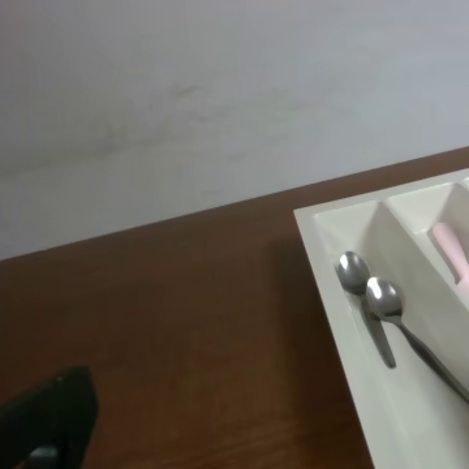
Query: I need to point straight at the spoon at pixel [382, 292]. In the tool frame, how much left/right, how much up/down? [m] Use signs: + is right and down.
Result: 0.071, 0.127
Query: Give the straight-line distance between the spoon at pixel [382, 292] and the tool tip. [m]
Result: 0.269
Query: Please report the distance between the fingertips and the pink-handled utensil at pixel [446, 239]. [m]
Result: 0.367
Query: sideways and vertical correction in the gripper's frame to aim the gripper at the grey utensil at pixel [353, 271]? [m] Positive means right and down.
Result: 0.051, 0.131
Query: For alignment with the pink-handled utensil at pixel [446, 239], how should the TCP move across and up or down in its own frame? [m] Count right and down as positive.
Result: 0.150, 0.120
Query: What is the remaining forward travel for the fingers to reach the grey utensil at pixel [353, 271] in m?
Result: 0.268
